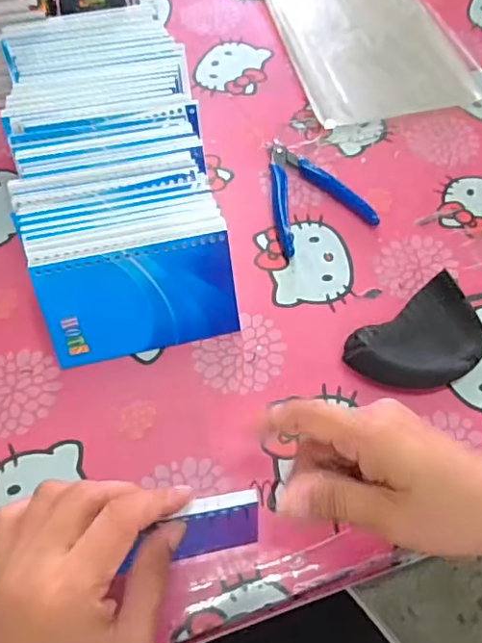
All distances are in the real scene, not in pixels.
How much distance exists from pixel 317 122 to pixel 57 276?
295 mm

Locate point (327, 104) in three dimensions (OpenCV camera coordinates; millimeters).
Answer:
(85, -213, 526)

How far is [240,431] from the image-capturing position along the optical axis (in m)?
0.38

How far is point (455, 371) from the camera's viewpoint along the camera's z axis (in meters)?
0.37

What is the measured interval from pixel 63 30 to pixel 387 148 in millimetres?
303

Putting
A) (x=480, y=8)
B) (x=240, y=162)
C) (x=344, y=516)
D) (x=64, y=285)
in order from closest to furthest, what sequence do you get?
1. (x=344, y=516)
2. (x=64, y=285)
3. (x=240, y=162)
4. (x=480, y=8)

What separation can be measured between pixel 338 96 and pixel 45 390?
1.266ft

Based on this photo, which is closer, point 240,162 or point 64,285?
point 64,285

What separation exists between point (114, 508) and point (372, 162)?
378mm

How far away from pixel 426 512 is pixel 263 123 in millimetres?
389

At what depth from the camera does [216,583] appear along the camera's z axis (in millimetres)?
332

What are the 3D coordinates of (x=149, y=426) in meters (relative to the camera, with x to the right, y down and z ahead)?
(-0.062, 0.071, 0.378)

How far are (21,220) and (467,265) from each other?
33.8cm

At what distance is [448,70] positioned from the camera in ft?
1.80

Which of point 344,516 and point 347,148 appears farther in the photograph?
point 347,148

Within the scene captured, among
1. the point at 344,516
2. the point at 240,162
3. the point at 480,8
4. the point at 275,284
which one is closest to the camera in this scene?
the point at 344,516

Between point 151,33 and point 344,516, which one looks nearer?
point 344,516

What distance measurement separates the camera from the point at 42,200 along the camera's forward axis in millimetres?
379

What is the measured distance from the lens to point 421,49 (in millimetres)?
567

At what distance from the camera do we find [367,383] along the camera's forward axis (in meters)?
0.39

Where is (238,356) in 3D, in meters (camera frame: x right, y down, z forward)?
(-0.002, 0.025, 0.401)

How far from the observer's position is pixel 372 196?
47.1 cm

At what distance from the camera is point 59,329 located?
37.6 cm
